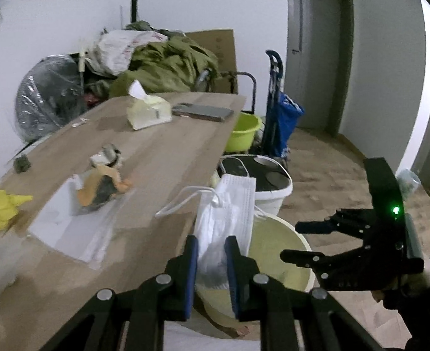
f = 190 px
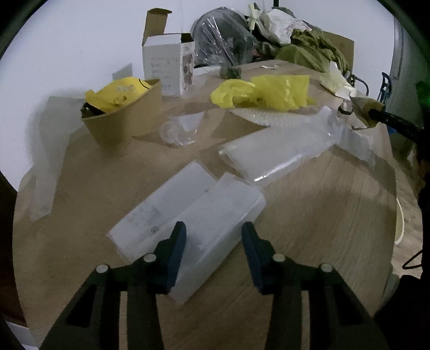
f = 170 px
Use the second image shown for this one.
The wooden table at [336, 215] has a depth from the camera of fourteen centimetres.
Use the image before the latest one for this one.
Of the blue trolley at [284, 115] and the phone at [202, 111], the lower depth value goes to the phone.
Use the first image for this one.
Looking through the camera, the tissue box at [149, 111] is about forty centimetres away.
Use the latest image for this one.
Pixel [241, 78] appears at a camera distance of forty centimetres.
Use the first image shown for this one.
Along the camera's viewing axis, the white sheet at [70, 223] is nineteen centimetres out.
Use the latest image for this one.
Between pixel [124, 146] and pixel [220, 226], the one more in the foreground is pixel [220, 226].
